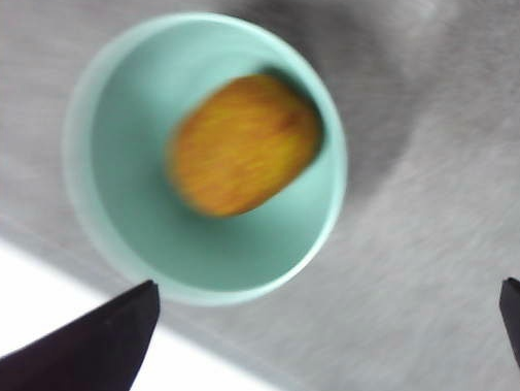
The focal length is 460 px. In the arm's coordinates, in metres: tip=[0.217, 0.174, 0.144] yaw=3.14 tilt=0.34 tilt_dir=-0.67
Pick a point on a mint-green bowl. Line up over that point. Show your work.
Mint-green bowl: pixel (152, 72)
Where the gripper would land: (392, 204)
Gap right in the picture: about -0.106 m
Gap up in the picture: about 0.063 m
Picture right, in the arm's axes = (cos(yaw), sin(yaw)) = (cos(3.14), sin(3.14)) = (-1.000, 0.002)
Picture up, in the arm's axes = (-sin(yaw), cos(yaw)) = (-0.002, -1.000)
Move = gap right * picture right + gap up * picture up = -0.106 * (-1.000, 0.002) + 0.063 * (-0.002, -1.000) = (0.106, -0.063) m
Target = tip + move = (0.217, 0.174) + (0.106, -0.063) = (0.323, 0.111) m
Distance to move = sqrt(0.106^2 + (-0.063)^2) = 0.123 m
Lined up before the move (within 0.02 m)? 0.123 >= 0.02, so no
